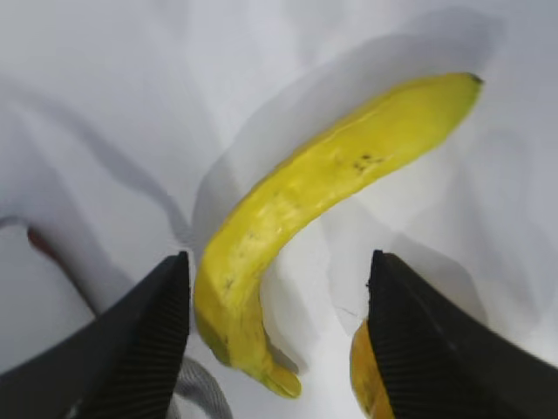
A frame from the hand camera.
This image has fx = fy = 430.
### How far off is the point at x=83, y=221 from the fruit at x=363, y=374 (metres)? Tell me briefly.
Measured point to point, the fruit at x=363, y=374 and the point at x=83, y=221 are 0.208 metres apart.

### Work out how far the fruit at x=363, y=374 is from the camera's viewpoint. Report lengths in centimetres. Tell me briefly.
From the lens, the fruit at x=363, y=374 is about 19.2 centimetres away.

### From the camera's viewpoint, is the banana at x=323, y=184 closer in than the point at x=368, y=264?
yes

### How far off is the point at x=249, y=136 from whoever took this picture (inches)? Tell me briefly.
The estimated depth of the point at x=249, y=136 from the camera is 9.2 inches.

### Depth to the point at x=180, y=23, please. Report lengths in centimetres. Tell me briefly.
The distance from the camera to the point at x=180, y=23 is 23.1 centimetres.

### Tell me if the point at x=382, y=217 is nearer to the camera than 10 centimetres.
no

